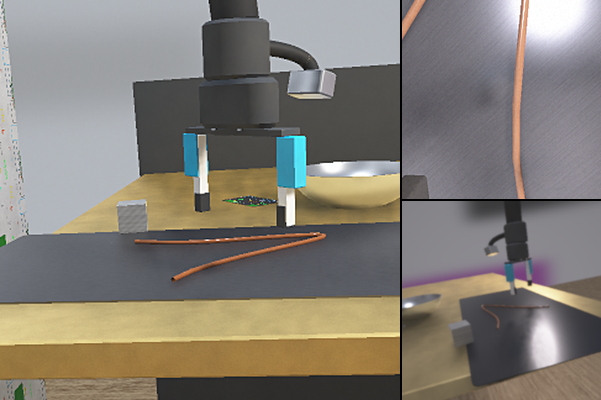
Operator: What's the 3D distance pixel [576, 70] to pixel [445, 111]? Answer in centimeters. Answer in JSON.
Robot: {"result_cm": 8.0}
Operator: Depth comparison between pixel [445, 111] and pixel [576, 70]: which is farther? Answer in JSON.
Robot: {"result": "pixel [445, 111]"}
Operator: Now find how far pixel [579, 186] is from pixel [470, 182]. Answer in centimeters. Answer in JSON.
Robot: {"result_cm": 6.8}
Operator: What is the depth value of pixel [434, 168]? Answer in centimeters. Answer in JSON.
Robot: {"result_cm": 19.4}
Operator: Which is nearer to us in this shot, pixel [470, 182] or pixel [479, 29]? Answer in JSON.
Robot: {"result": "pixel [479, 29]"}
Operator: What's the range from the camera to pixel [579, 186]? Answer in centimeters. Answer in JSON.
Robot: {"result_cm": 17.6}
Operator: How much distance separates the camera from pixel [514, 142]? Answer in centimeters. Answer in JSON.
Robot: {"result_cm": 16.9}
